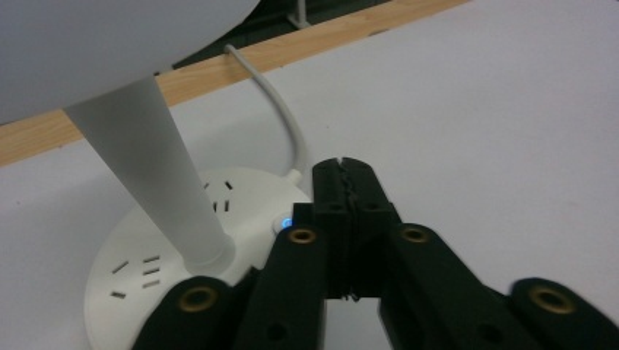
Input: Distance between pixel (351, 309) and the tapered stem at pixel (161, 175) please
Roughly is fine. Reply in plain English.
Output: Somewhere around 115mm.
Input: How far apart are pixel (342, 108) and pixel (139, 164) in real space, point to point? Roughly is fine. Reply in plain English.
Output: ~199mm
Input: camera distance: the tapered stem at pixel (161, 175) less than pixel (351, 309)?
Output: Yes
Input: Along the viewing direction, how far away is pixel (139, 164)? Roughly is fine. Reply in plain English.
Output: 90mm or so.
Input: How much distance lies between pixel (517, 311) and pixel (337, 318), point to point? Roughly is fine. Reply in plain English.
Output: It comes to 117mm.
